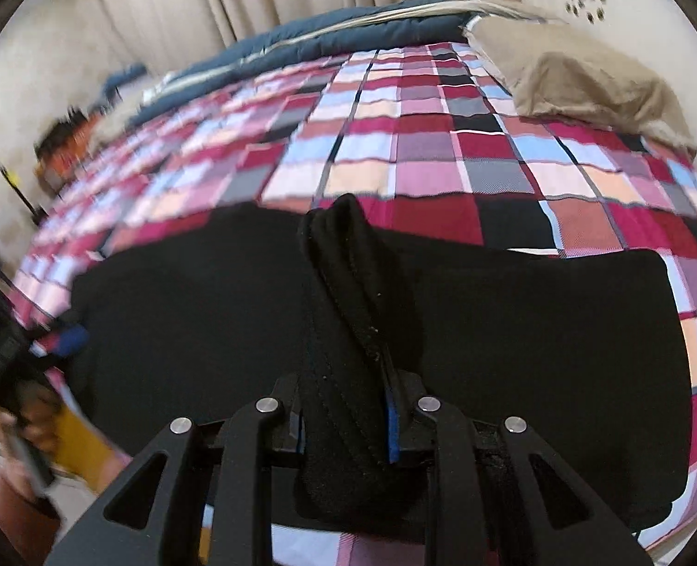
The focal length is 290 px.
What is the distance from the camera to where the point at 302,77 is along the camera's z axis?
0.555m

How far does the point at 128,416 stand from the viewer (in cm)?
17.2

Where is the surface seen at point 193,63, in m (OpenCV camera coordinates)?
(-1.018, -1.434, 1.242)

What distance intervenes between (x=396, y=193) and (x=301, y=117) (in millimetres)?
266

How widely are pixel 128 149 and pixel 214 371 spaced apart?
957mm

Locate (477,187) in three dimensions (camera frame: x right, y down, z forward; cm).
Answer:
(12.0, -8.8, 23.7)

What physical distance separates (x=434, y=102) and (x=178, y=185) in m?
0.411

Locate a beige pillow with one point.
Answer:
(593, 86)

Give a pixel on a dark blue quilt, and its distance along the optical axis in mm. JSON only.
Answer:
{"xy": [349, 34], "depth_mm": 590}

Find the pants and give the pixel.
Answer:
(357, 281)

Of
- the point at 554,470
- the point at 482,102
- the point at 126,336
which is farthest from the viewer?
the point at 482,102

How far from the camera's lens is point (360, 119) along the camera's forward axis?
1.167 ft

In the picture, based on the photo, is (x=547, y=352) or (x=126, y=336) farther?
(x=126, y=336)

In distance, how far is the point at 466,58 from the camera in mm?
471

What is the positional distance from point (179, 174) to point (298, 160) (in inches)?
9.42

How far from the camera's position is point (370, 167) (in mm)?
284

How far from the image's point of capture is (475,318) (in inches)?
5.99

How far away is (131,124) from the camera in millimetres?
796

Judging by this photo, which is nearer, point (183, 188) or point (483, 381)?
point (483, 381)

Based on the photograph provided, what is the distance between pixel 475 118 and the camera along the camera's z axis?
12.18 inches
